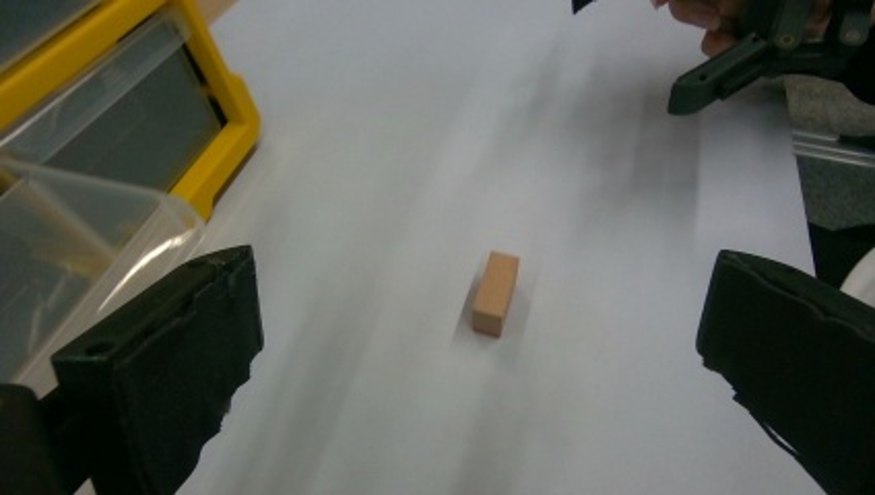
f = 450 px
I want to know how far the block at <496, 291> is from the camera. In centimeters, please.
21.7 centimeters or so.

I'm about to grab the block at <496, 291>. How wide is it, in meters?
I'd estimate 0.016 meters.

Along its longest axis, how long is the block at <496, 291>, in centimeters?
It comes to about 4.0 centimeters.

